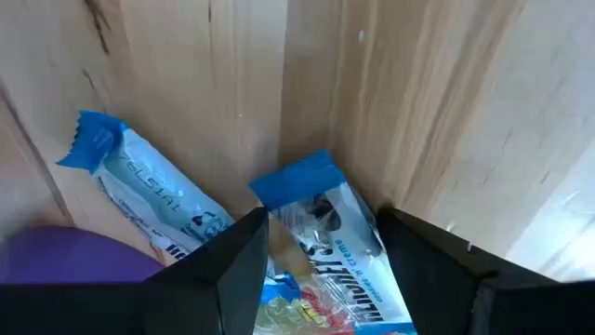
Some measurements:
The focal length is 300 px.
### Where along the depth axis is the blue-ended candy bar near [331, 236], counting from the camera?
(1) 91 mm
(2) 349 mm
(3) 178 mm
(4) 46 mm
(1)

